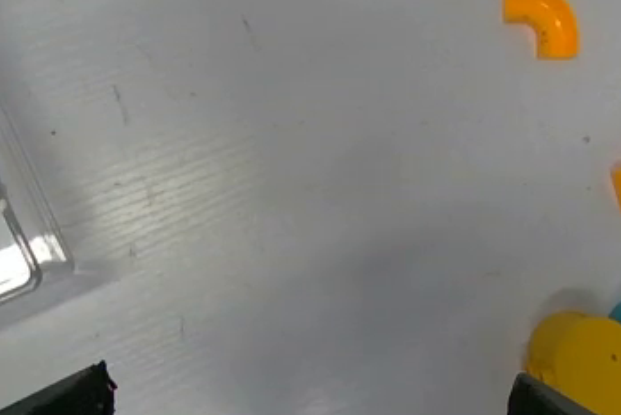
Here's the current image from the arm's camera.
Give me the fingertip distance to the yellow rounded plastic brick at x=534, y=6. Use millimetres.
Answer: 241 mm
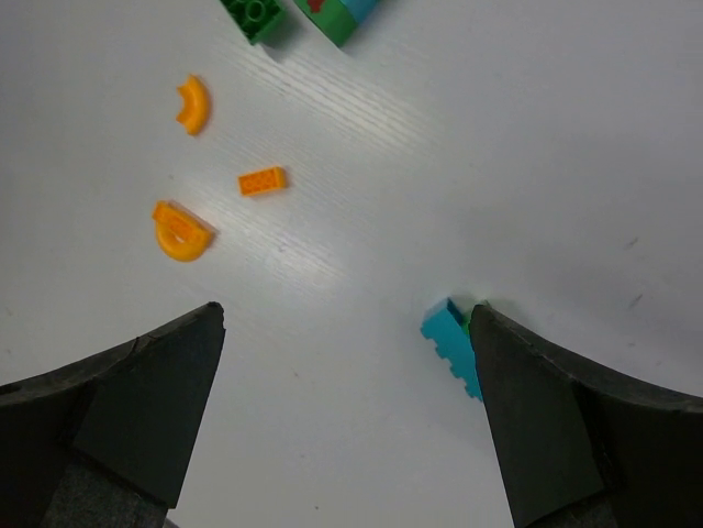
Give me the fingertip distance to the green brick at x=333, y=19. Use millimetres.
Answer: 203 mm
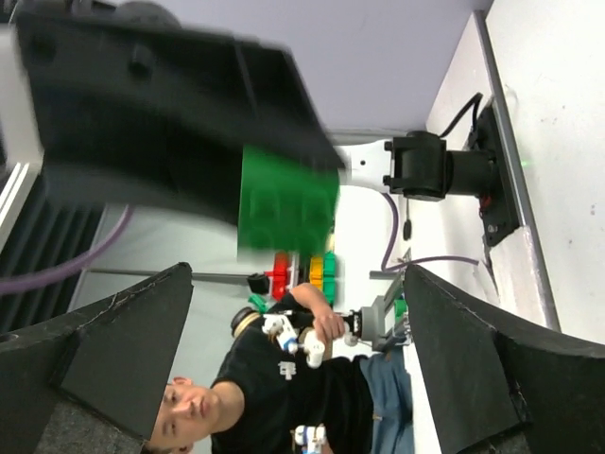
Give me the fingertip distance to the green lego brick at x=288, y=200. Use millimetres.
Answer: 36 mm
